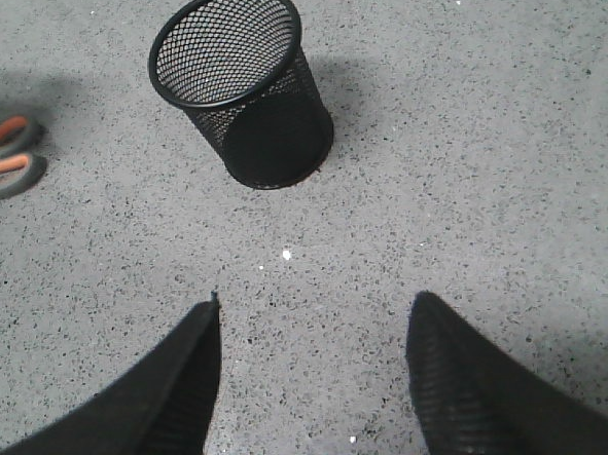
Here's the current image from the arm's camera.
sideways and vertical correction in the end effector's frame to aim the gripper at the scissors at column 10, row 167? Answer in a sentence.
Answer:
Move the gripper 239 mm left and 49 mm down.
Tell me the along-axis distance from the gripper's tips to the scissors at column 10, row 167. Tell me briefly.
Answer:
About 292 mm.
